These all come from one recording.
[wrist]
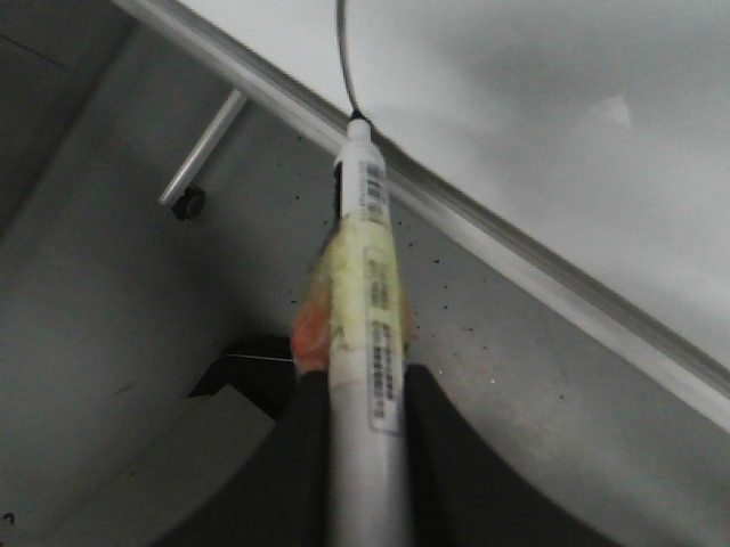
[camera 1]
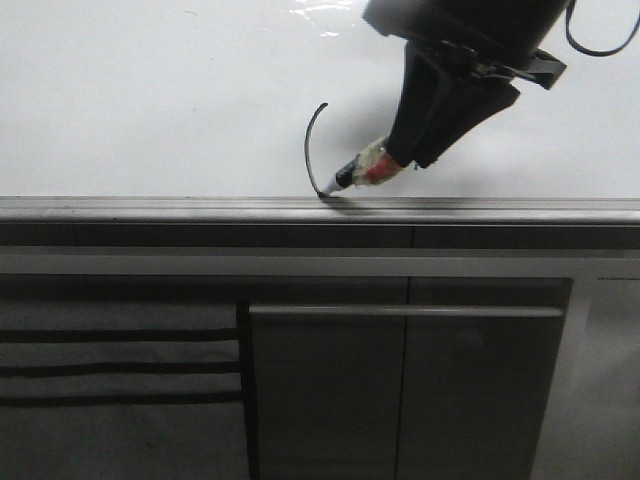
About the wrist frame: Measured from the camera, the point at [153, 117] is 114 centimeters away.
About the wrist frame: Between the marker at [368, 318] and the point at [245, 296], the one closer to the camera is the marker at [368, 318].
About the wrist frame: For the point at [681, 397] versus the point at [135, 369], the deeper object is the point at [135, 369].
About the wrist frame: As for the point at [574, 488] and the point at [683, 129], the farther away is the point at [574, 488].
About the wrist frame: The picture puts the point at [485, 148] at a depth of 15 centimeters.
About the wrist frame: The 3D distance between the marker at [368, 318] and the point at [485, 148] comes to 7 centimeters.
